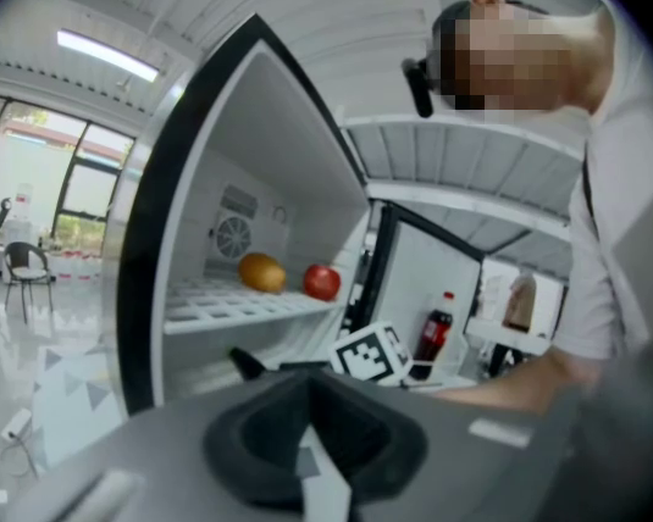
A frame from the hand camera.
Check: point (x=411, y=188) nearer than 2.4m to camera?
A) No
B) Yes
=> B
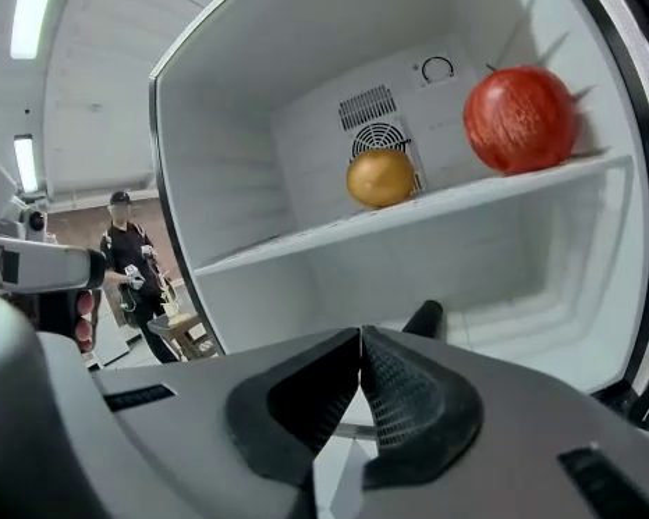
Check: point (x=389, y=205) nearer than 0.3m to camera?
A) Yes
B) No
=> A
